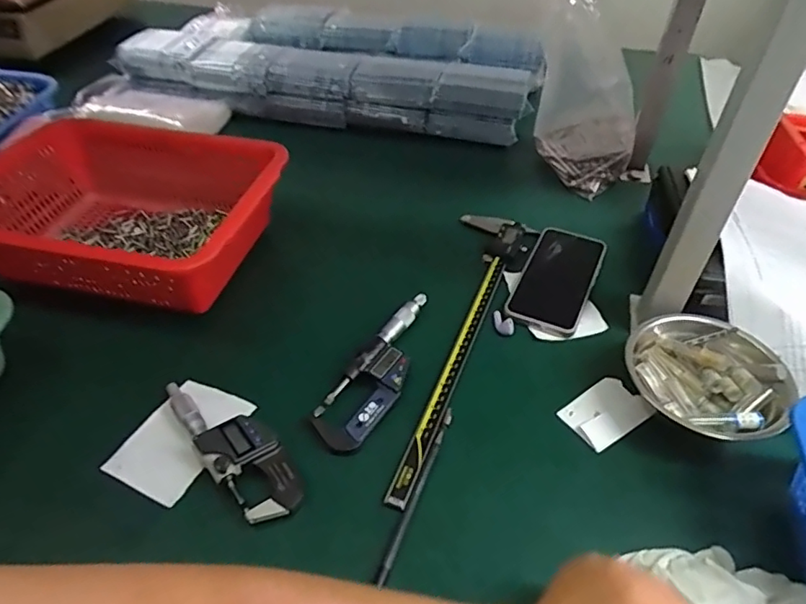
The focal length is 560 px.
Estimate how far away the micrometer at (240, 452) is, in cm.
44.4
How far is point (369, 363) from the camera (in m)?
0.496
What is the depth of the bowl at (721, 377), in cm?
47.3
